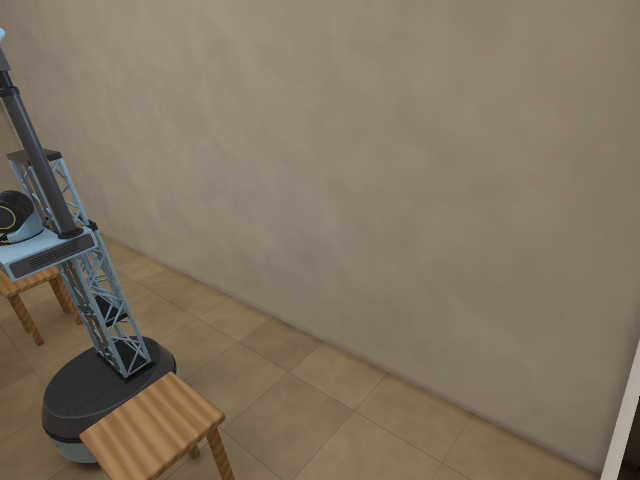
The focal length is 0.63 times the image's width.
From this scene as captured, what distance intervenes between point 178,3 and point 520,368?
229.1 cm

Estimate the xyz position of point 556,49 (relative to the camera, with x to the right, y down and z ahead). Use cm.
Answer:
(63.4, -51.1, 109.7)

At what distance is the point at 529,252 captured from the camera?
1.38m

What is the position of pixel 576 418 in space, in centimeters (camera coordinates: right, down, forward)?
(95.4, 66.4, 152.2)

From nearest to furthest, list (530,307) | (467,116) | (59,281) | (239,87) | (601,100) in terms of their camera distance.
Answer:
1. (601,100)
2. (467,116)
3. (530,307)
4. (239,87)
5. (59,281)

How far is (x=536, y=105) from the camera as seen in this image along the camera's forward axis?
3.883 ft

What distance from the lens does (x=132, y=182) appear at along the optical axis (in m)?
3.35

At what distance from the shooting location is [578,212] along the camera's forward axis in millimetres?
1227

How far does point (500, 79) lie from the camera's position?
3.996 feet

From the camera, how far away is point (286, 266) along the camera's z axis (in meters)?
2.37

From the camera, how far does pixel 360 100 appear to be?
157.2 cm

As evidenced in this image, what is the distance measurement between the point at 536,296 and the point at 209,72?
5.994 feet

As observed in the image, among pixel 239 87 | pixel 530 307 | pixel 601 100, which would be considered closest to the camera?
pixel 601 100

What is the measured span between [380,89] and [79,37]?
255.1 centimetres

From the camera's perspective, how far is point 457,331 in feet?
5.67

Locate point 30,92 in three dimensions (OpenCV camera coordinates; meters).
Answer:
(-2.909, -1.482, 4.112)

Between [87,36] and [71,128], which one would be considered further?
[71,128]

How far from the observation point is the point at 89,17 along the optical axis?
2.69 meters

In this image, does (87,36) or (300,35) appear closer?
(300,35)

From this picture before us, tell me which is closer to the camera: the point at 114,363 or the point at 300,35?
the point at 300,35

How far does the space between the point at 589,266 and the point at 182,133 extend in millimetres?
2228

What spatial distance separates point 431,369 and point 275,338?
992 millimetres

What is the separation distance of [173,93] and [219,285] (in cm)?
137.7
